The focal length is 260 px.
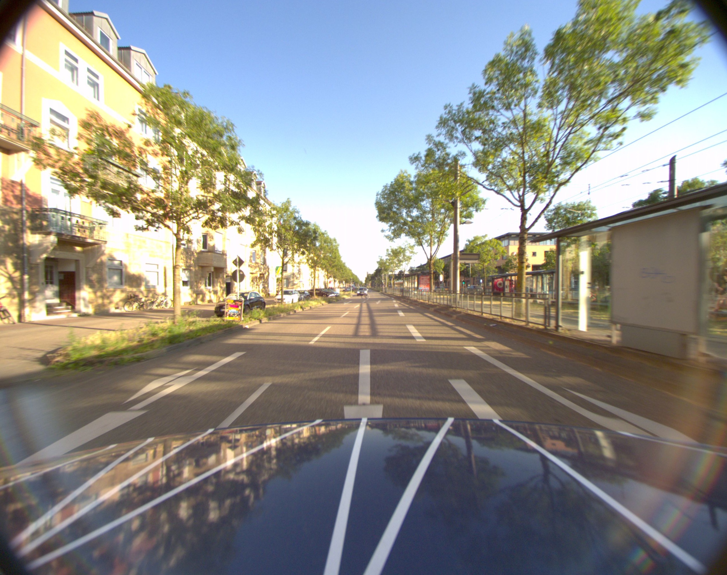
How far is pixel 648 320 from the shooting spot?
4252 mm

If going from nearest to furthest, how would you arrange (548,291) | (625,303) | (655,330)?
(655,330)
(625,303)
(548,291)

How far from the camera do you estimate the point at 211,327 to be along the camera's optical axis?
980 centimetres

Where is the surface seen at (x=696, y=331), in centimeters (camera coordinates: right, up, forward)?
(474, -58, 366)

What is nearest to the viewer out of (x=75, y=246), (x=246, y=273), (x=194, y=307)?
(x=75, y=246)

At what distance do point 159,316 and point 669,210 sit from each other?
2052 centimetres

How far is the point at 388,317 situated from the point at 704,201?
10.7m

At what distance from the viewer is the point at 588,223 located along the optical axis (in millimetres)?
19516

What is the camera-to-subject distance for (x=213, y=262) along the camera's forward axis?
2482 cm

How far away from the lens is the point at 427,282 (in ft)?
74.7

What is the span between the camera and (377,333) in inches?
359

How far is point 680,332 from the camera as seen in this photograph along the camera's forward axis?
3.82 meters

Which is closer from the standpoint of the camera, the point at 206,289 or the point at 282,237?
the point at 282,237

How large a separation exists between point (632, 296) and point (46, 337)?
1661 centimetres

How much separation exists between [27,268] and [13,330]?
132 inches

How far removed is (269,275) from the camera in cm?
4083

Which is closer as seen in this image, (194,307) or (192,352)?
(192,352)

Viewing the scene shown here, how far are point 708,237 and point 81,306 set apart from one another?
22.5 metres

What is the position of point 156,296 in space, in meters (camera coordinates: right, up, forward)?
(-14.86, -0.40, 18.18)

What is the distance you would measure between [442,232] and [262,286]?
27.8 meters

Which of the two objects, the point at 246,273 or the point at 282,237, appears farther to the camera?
the point at 246,273

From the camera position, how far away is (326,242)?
33227 mm

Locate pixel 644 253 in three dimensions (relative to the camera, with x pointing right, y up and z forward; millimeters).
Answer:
(4719, 620, 4301)
